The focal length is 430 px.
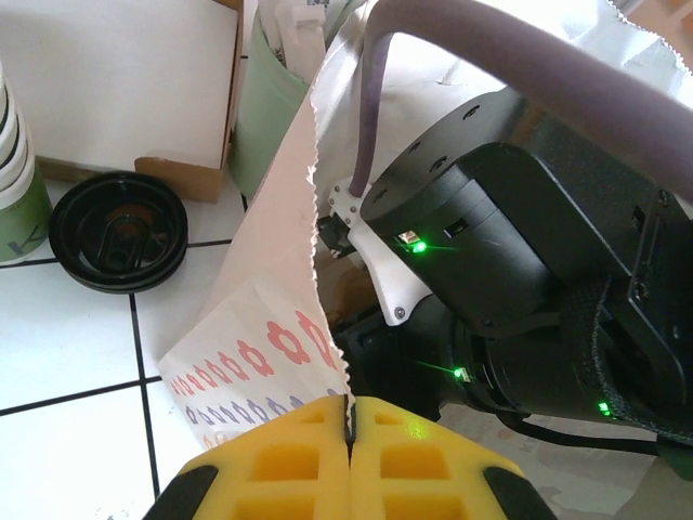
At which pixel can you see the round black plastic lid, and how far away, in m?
(119, 230), 0.316 m

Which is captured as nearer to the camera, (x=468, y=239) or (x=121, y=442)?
(x=468, y=239)

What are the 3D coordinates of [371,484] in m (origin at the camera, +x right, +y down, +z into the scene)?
(0.004, 0.031, 0.060)

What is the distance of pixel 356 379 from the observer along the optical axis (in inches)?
8.28

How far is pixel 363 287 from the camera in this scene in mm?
290

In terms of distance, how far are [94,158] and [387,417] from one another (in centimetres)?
32.7

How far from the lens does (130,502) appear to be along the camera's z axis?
279 mm

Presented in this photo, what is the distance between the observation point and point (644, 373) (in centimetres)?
11.5

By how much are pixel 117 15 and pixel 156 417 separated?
1.096 ft

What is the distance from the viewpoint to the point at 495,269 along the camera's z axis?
0.124m

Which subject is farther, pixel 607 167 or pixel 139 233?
pixel 139 233

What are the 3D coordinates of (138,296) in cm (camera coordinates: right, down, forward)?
(-15.7, 2.6, 32.4)

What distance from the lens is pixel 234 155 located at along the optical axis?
0.366 m

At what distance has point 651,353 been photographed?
0.361 feet

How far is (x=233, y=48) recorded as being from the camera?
1.312 feet

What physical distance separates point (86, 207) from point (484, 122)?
0.294 meters

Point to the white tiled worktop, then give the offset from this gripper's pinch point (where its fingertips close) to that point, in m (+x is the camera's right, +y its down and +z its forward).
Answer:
[65,368], offset (-0.193, 0.039, 0.198)

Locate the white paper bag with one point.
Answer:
(271, 325)

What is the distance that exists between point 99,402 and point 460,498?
30.5 cm
